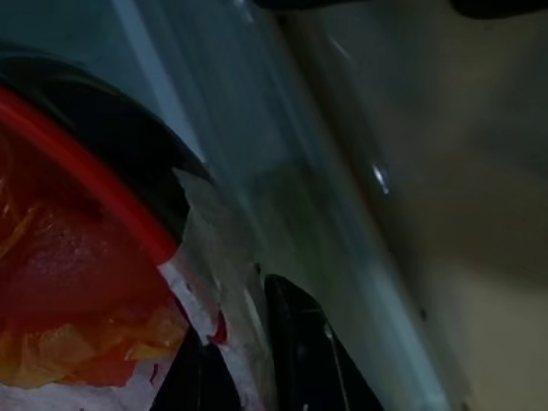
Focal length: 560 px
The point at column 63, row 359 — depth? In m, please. 0.120 metres
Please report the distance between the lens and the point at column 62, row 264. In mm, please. 112 millimetres
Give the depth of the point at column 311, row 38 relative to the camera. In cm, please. 58.3 centimetres
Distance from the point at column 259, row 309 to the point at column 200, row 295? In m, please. 0.014 metres
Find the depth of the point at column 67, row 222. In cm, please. 11.0 centimetres
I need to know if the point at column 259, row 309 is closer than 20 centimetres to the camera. yes
